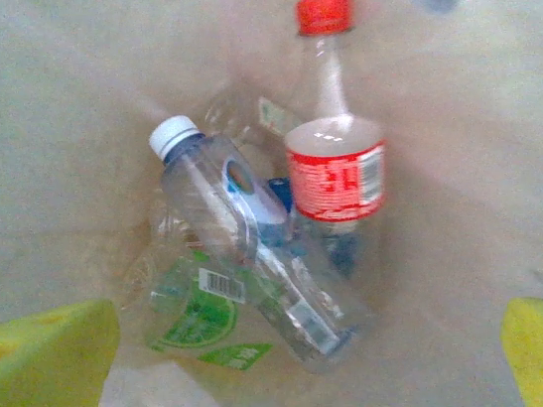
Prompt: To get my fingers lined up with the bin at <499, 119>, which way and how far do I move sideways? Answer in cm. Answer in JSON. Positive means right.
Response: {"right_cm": 9.5}

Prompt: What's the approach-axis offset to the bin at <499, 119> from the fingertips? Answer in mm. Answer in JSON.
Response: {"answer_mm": 113}

